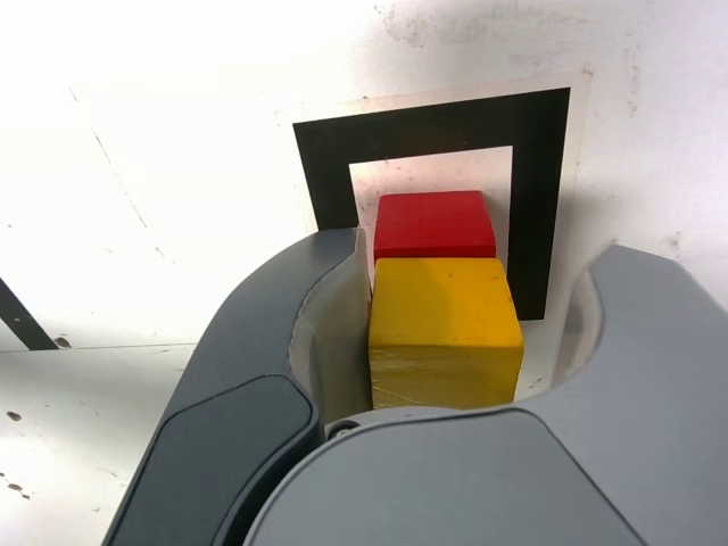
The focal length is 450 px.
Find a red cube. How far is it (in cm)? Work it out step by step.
Pixel: (446, 224)
Edges: (376, 227), (490, 224)
Apparent size = sqrt((490 - 376)**2 + (227 - 224)**2) = 114 px
Physical size ~ 4.0 cm
Distance from the camera = focal length * physical size / apparent size = 450 * 4.0 / 114 = 15.8 cm
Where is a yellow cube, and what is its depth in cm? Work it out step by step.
Pixel: (446, 341)
Edges: (370, 333), (520, 333)
Apparent size = 520 - 370 = 150 px
Physical size ~ 4.0 cm
Distance from the camera = focal length * physical size / apparent size = 450 * 4.0 / 150 = 12.0 cm
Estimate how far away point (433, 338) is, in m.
0.118
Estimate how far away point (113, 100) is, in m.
0.164
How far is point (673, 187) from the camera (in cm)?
16.6
